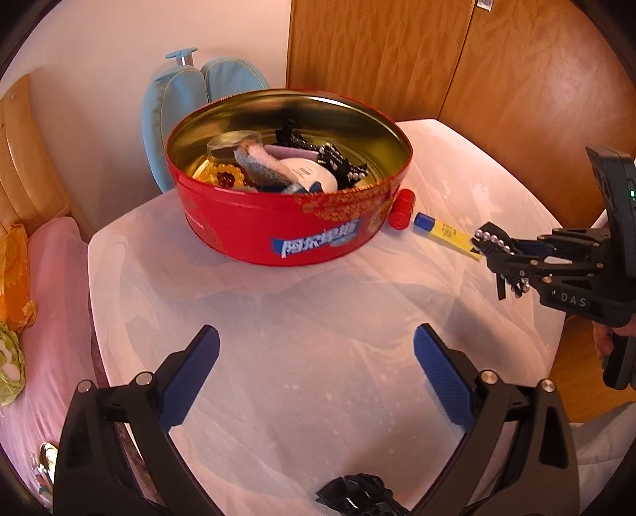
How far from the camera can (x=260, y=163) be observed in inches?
7.12

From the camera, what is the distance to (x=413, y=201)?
268 mm

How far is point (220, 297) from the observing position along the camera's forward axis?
0.202 m

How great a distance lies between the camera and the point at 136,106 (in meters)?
0.581

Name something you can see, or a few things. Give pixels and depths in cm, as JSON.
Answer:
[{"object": "red round tin", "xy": [278, 222], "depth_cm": 17.7}, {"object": "table", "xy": [318, 302], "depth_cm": 21.0}, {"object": "pearl clip", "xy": [495, 242], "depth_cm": 17.0}, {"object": "blue chair", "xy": [179, 107], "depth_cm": 46.2}]

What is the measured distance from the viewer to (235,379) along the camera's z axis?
0.543 feet

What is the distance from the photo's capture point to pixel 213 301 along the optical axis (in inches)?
7.86

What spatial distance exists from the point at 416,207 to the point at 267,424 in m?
0.293

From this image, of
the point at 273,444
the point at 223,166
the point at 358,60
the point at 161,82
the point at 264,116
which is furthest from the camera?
the point at 358,60

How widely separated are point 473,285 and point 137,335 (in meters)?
0.349

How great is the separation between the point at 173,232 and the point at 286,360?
18.2 centimetres

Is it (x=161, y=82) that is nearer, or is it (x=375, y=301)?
(x=375, y=301)

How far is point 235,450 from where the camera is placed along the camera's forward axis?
0.132 m

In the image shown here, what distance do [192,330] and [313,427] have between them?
0.126m

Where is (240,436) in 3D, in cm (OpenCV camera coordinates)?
(-5.6, 13.0, 14.0)

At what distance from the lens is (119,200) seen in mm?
800

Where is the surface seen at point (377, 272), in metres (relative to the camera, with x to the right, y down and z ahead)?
(0.060, 0.011, 0.233)
